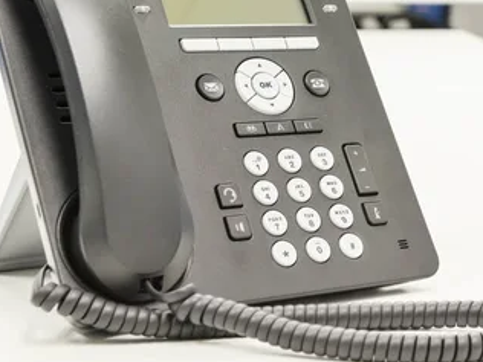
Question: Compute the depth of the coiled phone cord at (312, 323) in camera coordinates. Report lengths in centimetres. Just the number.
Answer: 77.2

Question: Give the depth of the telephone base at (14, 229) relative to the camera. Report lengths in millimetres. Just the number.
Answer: 842

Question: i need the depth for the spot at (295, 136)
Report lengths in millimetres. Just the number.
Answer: 857

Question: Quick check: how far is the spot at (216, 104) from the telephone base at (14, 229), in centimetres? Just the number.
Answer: 12.2

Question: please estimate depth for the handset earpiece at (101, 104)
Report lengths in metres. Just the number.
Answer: 0.758

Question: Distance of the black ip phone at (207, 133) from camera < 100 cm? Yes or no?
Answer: Yes.

